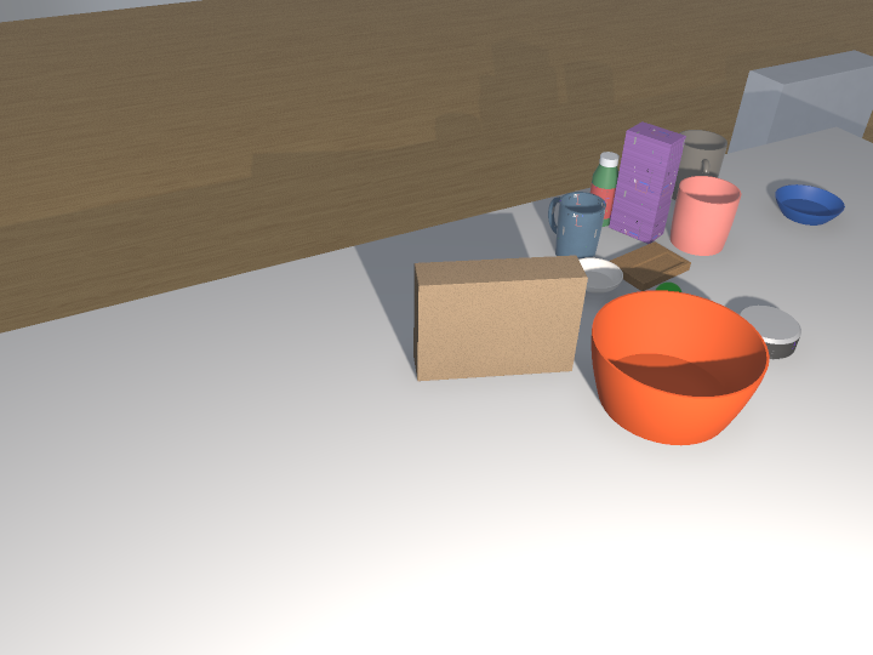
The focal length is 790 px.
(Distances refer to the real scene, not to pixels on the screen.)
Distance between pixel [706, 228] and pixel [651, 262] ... 10cm
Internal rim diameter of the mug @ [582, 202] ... 6cm
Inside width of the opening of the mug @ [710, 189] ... 9cm
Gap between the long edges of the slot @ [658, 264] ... 4cm
